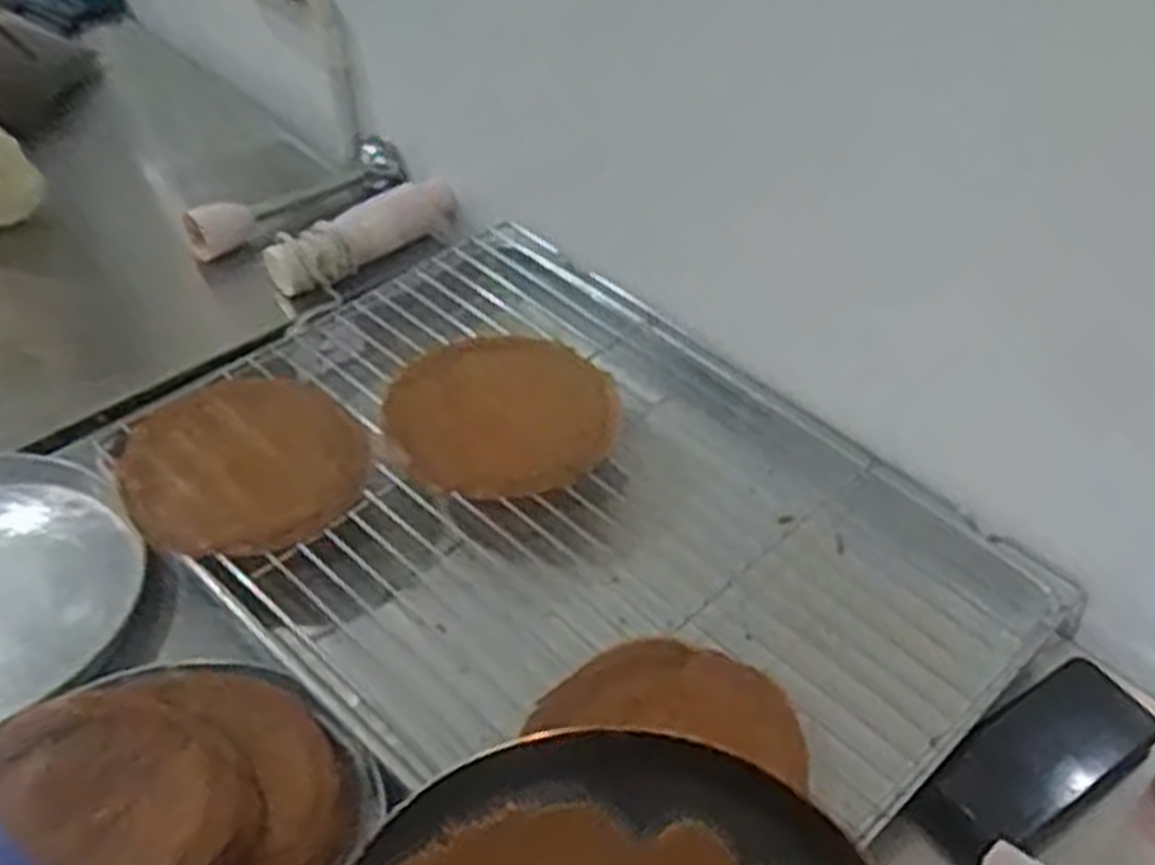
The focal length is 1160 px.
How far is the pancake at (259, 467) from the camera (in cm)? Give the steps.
Edges: (113, 467), (373, 467)
True size ≈ 18.7 cm
Apparent size = 373 - 113 = 260 px
Distance from the camera = focal length * true size / apparent size = 1160 * 18.7 / 260 = 83.4 cm
